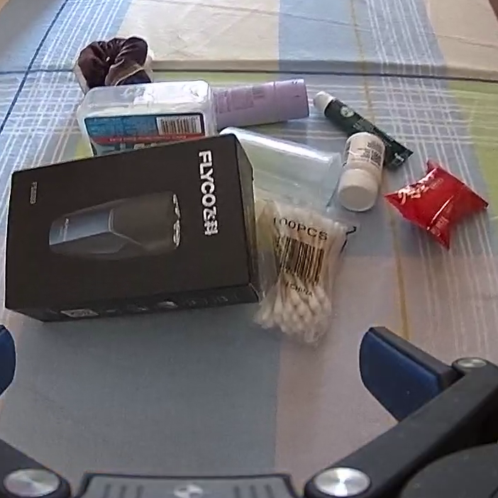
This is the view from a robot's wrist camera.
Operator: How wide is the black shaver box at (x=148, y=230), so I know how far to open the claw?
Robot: 8.2 cm, roughly.
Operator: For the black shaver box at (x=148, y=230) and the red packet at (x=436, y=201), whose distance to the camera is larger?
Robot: The red packet is more distant.
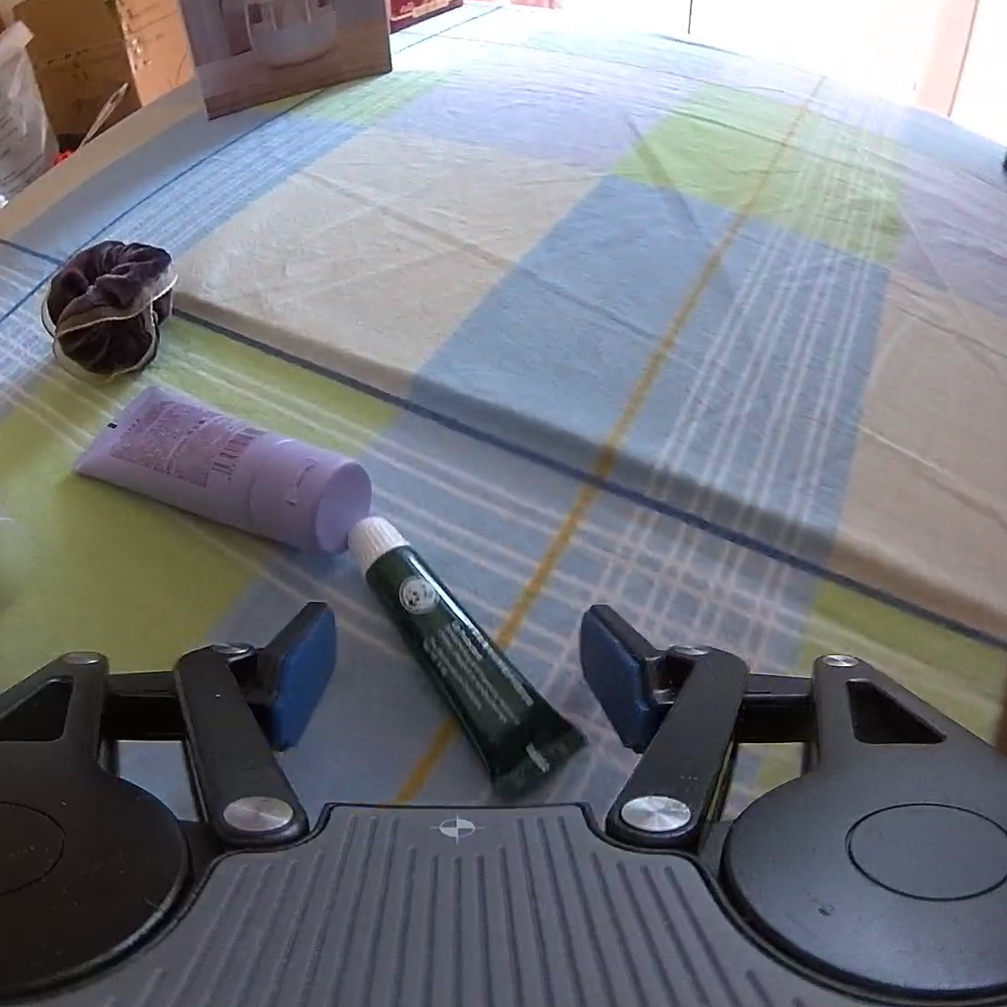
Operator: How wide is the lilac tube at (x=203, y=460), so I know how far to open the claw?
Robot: 2.9 cm, roughly.
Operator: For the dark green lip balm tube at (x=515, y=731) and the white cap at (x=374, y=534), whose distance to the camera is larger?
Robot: The white cap is more distant.
